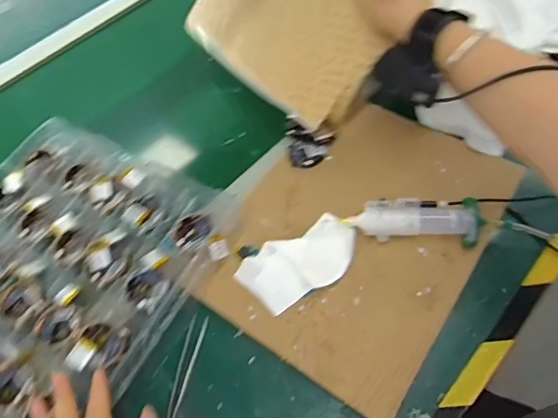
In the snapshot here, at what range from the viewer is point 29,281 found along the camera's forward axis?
475mm

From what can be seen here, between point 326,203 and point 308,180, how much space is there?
1.42 inches

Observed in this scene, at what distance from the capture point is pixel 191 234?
0.472 m

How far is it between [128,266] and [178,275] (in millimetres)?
54

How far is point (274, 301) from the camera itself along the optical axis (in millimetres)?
441

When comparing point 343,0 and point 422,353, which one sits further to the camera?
point 343,0

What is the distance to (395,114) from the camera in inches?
21.33

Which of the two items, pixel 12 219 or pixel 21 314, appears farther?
pixel 12 219

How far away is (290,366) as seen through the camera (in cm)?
42.1

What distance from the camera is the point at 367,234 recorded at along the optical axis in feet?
1.545

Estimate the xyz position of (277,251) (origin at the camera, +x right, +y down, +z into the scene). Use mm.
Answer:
(-2, 44, 464)

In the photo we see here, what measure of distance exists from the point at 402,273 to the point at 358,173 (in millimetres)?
133

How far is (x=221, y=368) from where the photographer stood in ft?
1.407

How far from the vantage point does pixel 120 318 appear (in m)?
0.433

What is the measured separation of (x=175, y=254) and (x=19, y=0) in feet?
2.070

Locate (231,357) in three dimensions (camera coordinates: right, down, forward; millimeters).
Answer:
(-46, 144, 432)

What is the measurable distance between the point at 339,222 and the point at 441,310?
0.136 m

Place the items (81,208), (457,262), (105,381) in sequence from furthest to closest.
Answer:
(81,208)
(457,262)
(105,381)

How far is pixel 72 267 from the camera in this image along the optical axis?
472 millimetres

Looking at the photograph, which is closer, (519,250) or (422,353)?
(422,353)

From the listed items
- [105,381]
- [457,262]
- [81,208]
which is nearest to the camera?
[105,381]

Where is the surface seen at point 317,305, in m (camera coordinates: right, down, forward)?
(0.038, 0.096, 0.441)

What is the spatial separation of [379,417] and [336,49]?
1.259ft
